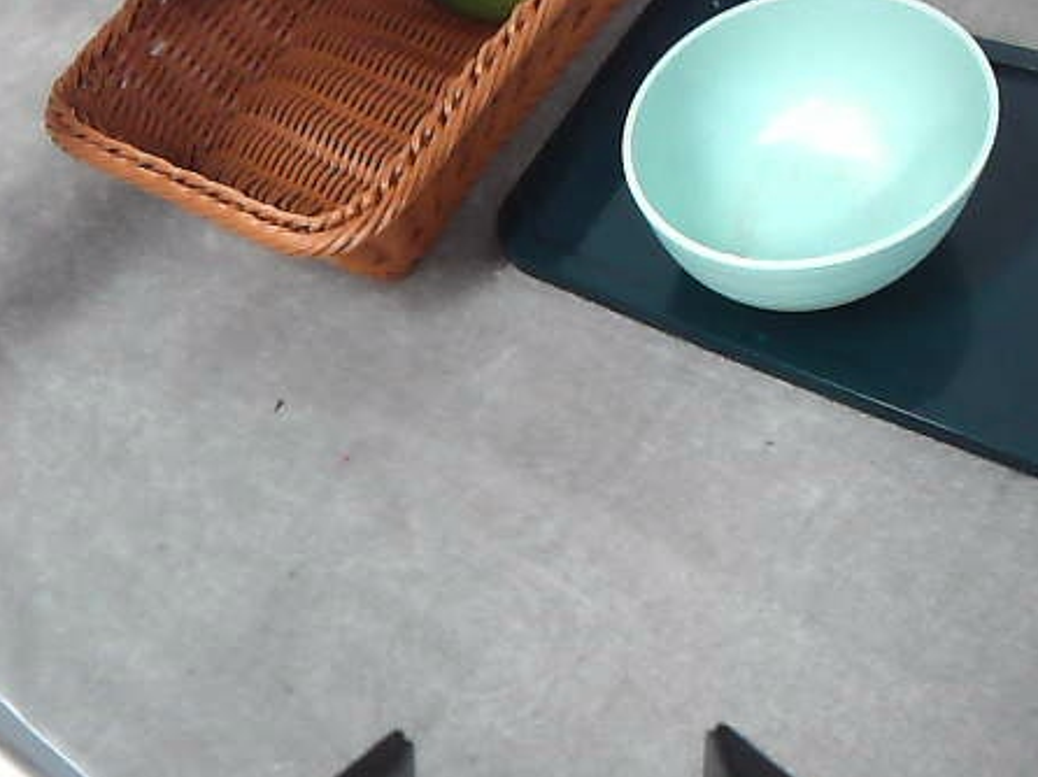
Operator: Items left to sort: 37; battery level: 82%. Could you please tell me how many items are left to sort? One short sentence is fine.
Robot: There are 37 items left to sort.
Operator: Do you know how wide the bowl at x=813, y=147 is? Report lengths in centimeters. Use a full sentence.
Robot: Side to side, the width of the bowl at x=813, y=147 is about 12.0 centimetres.
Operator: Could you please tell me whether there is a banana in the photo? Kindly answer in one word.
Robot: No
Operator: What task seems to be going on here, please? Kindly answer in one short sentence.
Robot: A gripper seems to be getting ready to move items between the containers on the surface.
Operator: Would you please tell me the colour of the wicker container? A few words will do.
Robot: Orange-brown
Operator: Depth check: which is nearer the camera, the bowl at x=813, y=147 or the basket at x=292, y=122? Use a full sentence.
Robot: Measured from the camera, the closer of the bowl at x=813, y=147 and the basket at x=292, y=122 is the bowl.
